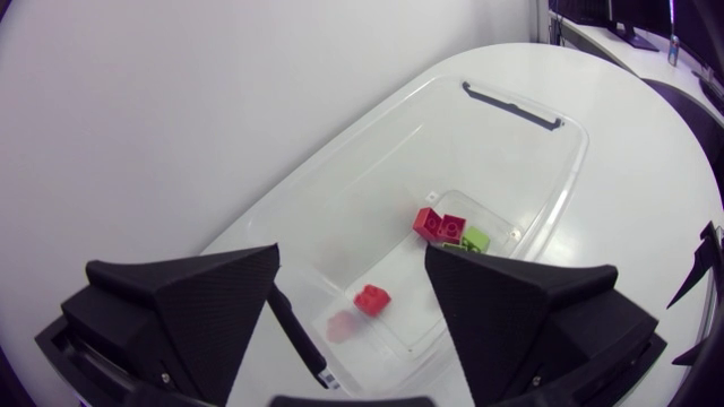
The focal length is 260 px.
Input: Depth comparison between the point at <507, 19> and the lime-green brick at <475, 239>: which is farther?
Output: point at <507, 19>
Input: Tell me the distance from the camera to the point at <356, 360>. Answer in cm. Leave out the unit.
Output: 25.6
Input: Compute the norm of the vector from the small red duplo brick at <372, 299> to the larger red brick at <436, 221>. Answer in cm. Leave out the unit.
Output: 12.9
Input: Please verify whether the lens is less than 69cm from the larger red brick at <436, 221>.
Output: yes
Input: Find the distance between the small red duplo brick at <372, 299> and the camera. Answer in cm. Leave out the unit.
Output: 28.3
